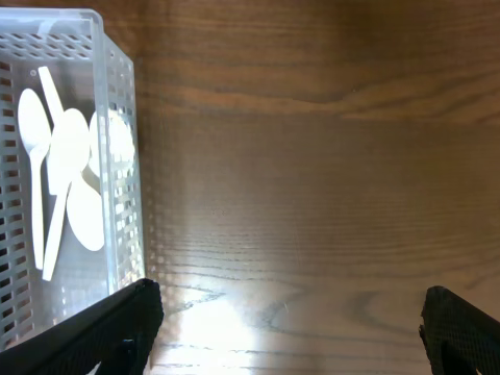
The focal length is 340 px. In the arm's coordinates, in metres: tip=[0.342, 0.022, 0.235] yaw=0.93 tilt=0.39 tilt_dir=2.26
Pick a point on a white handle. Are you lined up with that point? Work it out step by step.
White handle: pixel (59, 204)
Spot straight below the gripper: (266, 207)
Gap right in the image ≈ -0.195 m
Gap up in the image ≈ 0.004 m
Image right, in the arm's axes = (cos(yaw), sin(yaw)) = (cos(0.93), sin(0.93)) = (0.598, 0.802)
Image up, in the arm's axes = (-sin(yaw), cos(yaw)) = (-0.802, 0.598)
Move = gap right · image right + gap up · image up = -0.195 · (0.598, 0.802) + 0.004 · (-0.802, 0.598) = (-0.120, -0.154) m
Target = tip + move = (0.342, 0.022) + (-0.120, -0.154) = (0.222, -0.132) m
Length of the move = √((-0.120)² + (-0.154)²) = 0.195 m
Lined up (within 0.02 m)? 0.195 ≥ 0.02, so no
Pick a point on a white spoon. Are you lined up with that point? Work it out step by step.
White spoon: pixel (69, 150)
Spot straight below the gripper: (266, 207)
Gap right in the image ≈ -0.181 m
Gap up in the image ≈ 0.054 m
Image right, in the arm's axes = (cos(yaw), sin(yaw)) = (cos(0.93), sin(0.93)) = (0.598, 0.802)
Image up, in the arm's axes = (-sin(yaw), cos(yaw)) = (-0.802, 0.598)
Move = gap right · image right + gap up · image up = -0.181 · (0.598, 0.802) + 0.054 · (-0.802, 0.598) = (-0.152, -0.113) m
Target = tip + move = (0.342, 0.022) + (-0.152, -0.113) = (0.190, -0.091) m
Length of the move = √((-0.152)² + (-0.113)²) = 0.189 m
Lined up (within 0.02 m)? 0.189 ≥ 0.02, so no
